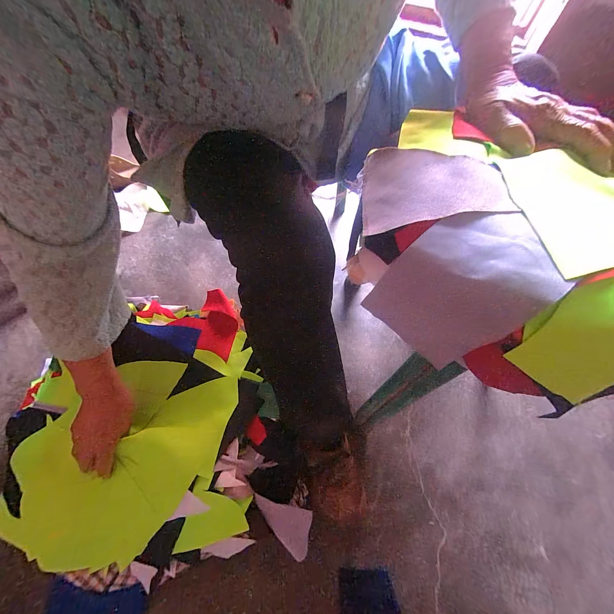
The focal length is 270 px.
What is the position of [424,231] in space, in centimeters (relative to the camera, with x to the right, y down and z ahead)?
(9.5, -6.1, 21.5)

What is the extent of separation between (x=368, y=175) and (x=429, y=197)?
0.268 feet

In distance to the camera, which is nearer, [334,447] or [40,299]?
[40,299]

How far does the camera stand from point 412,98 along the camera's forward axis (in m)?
0.39

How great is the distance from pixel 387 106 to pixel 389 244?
30.0 cm

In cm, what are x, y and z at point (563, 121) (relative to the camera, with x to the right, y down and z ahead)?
(24.2, -17.5, 25.2)

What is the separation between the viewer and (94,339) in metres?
0.35

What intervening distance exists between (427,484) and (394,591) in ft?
0.56

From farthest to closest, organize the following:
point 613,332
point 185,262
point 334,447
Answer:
point 185,262
point 334,447
point 613,332

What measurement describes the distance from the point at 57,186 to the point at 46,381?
48.3 centimetres

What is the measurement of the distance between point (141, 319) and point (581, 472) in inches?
35.72

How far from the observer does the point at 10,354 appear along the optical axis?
597mm

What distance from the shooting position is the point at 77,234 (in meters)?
0.27

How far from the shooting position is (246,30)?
171mm

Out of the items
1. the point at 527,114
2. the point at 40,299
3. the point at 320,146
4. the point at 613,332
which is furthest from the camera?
the point at 320,146

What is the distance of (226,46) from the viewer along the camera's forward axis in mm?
182

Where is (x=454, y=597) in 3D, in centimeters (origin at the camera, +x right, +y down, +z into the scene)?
(23.7, 46.6, 42.9)

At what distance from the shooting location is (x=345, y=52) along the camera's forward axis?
247 millimetres

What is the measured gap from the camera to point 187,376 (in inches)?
19.44

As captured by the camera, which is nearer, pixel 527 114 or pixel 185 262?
pixel 527 114

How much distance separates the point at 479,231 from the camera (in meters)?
0.20

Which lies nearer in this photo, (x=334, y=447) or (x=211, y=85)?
(x=211, y=85)

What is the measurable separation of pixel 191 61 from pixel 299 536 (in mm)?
584
